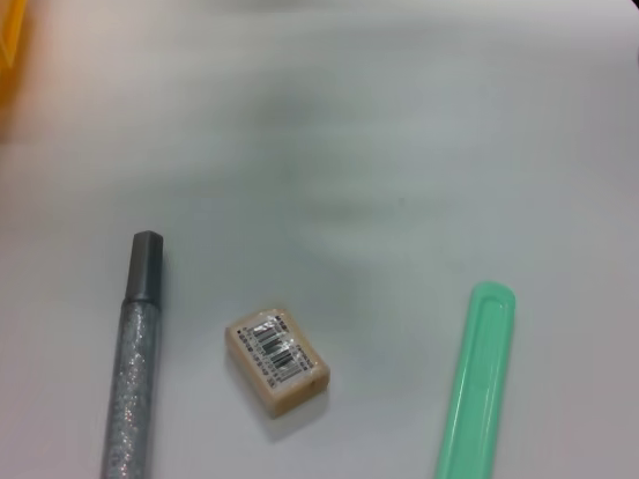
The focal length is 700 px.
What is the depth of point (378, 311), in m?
0.256
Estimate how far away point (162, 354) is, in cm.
24.5
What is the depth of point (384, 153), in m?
0.310
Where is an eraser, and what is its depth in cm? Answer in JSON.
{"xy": [268, 346], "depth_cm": 23.1}
